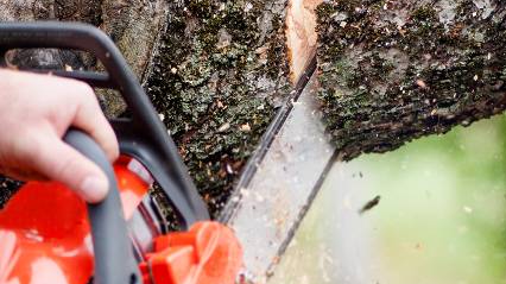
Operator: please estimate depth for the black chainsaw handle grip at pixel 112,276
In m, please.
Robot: ~0.663 m
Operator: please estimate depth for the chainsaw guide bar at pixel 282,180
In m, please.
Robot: ~0.854 m
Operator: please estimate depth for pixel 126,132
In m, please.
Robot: ~0.741 m
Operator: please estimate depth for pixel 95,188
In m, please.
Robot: ~0.658 m
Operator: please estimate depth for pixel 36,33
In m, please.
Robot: ~0.698 m
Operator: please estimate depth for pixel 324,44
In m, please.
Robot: ~0.875 m
